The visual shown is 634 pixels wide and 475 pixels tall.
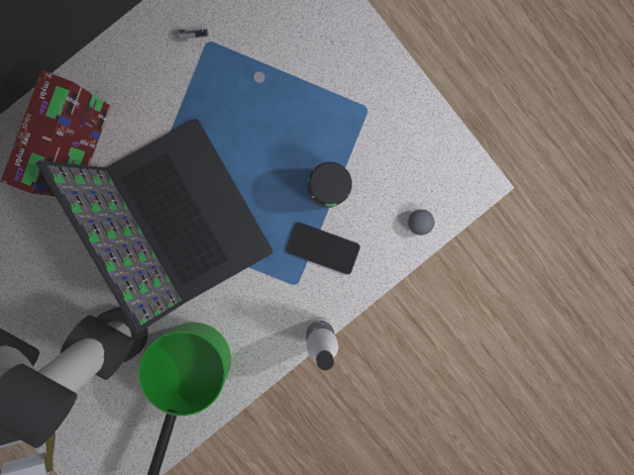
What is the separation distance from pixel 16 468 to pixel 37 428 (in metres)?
0.331

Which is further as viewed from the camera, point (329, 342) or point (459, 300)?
point (459, 300)

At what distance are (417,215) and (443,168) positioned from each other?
0.442ft

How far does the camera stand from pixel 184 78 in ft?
3.178

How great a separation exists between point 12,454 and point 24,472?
1068mm

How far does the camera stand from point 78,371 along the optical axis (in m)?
0.752

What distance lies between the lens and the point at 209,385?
3.231 ft

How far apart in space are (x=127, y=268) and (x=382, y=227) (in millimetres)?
529

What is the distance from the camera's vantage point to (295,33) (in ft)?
3.198

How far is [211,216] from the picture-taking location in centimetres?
96.6

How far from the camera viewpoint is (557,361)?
5.744 feet

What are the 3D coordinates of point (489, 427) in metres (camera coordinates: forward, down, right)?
(1.748, 0.738, 0.673)

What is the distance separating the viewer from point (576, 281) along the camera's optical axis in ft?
5.724

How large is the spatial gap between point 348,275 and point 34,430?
2.034 feet

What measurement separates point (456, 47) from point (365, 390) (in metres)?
1.355

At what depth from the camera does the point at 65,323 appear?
38.33 inches

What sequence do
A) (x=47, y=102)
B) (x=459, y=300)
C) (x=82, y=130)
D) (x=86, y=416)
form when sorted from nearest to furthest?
(x=47, y=102) < (x=82, y=130) < (x=86, y=416) < (x=459, y=300)

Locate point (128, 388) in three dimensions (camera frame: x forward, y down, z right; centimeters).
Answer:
(98.3, 33.0, -41.3)

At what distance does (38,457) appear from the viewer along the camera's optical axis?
0.890 meters

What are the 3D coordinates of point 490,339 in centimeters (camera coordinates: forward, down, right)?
(173.8, 39.7, 67.3)

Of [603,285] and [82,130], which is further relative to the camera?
[603,285]

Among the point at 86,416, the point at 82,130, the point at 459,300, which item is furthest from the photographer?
the point at 459,300
